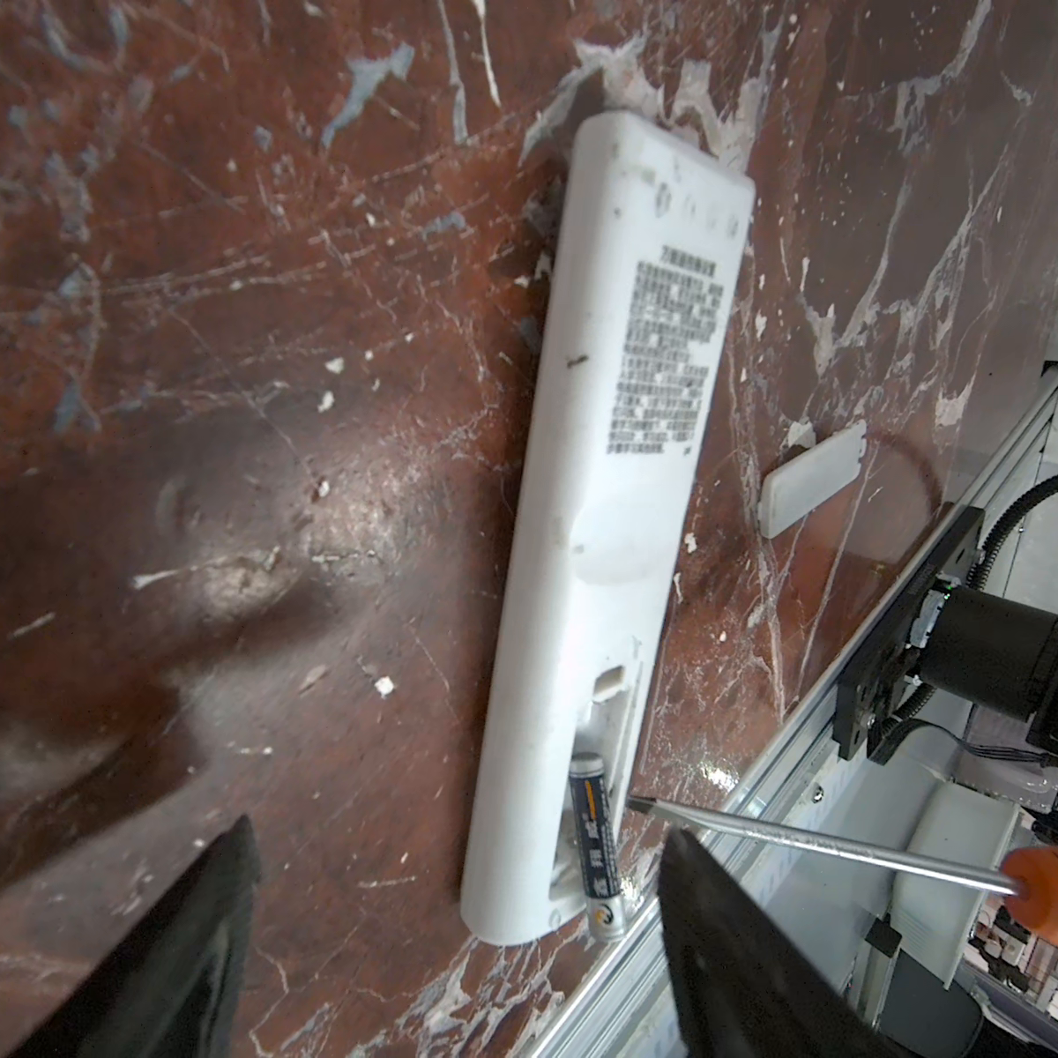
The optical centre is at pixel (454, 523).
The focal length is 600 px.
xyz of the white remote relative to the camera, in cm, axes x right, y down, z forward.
(3.8, -5.7, 11.4)

